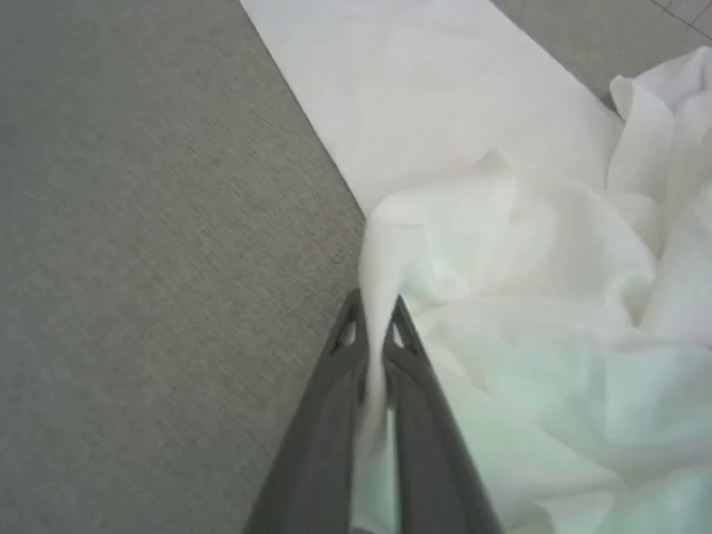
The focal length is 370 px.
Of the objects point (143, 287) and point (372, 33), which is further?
point (372, 33)

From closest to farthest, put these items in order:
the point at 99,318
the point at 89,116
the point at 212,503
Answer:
the point at 212,503
the point at 99,318
the point at 89,116

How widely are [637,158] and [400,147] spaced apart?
0.106 m

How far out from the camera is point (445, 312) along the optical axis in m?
0.127

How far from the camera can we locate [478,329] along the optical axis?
12.4 cm

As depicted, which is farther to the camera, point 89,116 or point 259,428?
point 89,116

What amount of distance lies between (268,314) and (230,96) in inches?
4.30

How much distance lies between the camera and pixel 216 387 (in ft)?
0.427

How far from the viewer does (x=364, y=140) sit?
0.545ft

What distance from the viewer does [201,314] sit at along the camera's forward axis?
0.455 ft

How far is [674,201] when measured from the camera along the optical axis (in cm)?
14.3

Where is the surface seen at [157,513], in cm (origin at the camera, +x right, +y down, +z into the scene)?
(-6.5, 8.1, 11.8)

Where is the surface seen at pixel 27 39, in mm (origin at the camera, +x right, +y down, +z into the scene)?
(-179, -124, 189)

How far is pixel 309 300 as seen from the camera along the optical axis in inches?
5.52

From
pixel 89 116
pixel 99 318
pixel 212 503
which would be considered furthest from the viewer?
pixel 89 116

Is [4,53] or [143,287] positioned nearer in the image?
[143,287]

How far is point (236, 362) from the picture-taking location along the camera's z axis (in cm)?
13.3

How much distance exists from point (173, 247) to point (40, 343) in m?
0.061

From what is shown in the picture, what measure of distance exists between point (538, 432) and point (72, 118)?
0.778 ft

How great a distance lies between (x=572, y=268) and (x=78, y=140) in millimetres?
218

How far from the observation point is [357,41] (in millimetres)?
188

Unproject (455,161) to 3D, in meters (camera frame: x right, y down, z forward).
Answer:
(0.045, -0.048, 0.163)

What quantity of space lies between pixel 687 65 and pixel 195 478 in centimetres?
29.4
